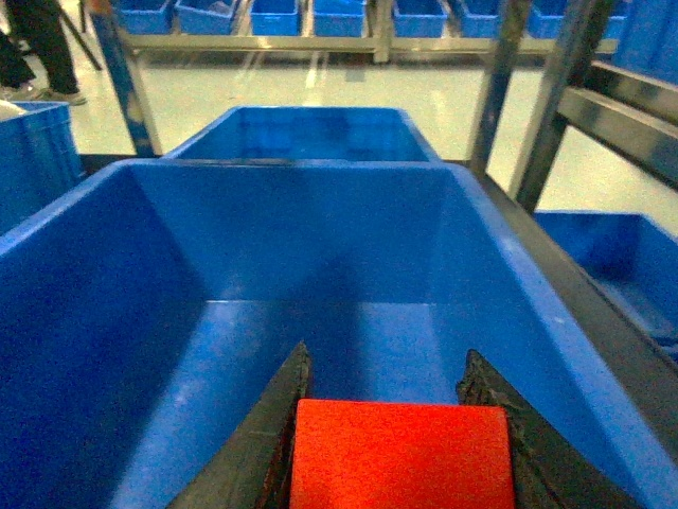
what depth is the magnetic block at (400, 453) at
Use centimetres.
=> 6.6
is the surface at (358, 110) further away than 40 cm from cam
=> yes
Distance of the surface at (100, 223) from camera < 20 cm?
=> no
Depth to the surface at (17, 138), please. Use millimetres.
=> 680
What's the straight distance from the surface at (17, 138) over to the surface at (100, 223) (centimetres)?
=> 46.7
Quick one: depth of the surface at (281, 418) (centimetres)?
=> 7.1
